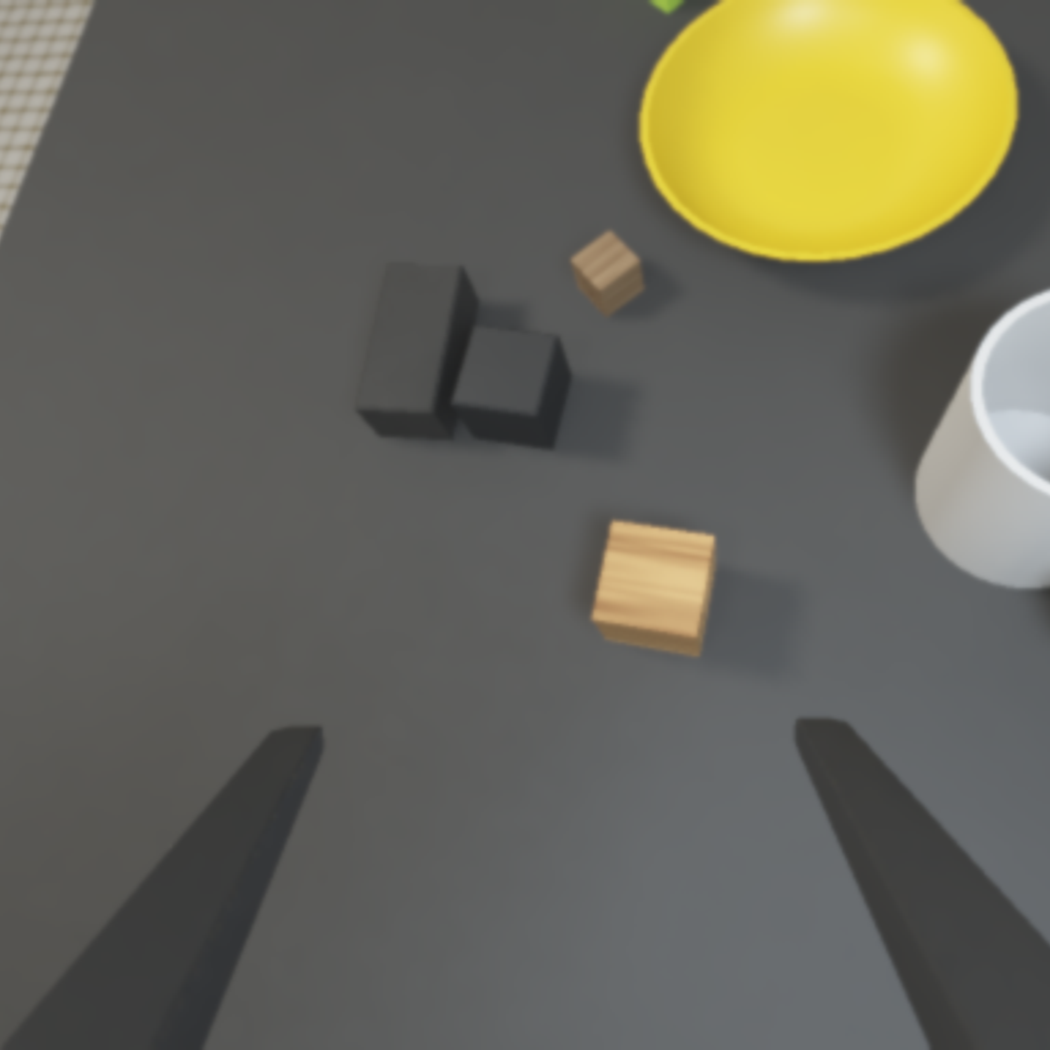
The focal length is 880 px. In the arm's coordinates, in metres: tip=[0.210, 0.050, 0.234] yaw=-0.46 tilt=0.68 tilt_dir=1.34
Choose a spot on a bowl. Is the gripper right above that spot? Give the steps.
Bowl: at (827, 121)
Where the gripper would land if lowered vertically: (667, 793)
Offset right in the image ≈ 0.093 m
Offset up in the image ≈ 0.305 m
Image right, in the arm's axes = (cos(yaw), sin(yaw)) = (cos(-0.46), sin(-0.46)) = (0.896, -0.444)
Image up, in the arm's axes = (-sin(yaw), cos(yaw)) = (0.444, 0.896)
Move = offset right * image right + offset up * image up = 0.093 * (0.896, -0.444) + 0.305 * (0.444, 0.896) = (0.219, 0.232) m
New position = tip + move = (0.210, 0.050) + (0.219, 0.232) = (0.429, 0.282) m
Distance to move = sqrt(0.219^2 + 0.232^2) = 0.319 m
Lined up (within 0.02 m)? 0.319 >= 0.02, so no
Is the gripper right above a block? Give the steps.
Block: at (654, 589)
Where the gripper would land if lowered vertically: (667, 793)
Offset right in the image ≈ 0.002 m
Offset up in the image ≈ 0.071 m
Image right, in the arm's axes = (cos(yaw), sin(yaw)) = (cos(-0.46), sin(-0.46)) = (0.896, -0.444)
Image up, in the arm's axes = (-sin(yaw), cos(yaw)) = (0.444, 0.896)
Move = offset right * image right + offset up * image up = 0.002 * (0.896, -0.444) + 0.071 * (0.444, 0.896) = (0.033, 0.063) m
New position = tip + move = (0.210, 0.050) + (0.033, 0.063) = (0.243, 0.113) m
Distance to move = sqrt(0.033^2 + 0.063^2) = 0.071 m
Lined up (within 0.02 m)? 0.071 >= 0.02, so no
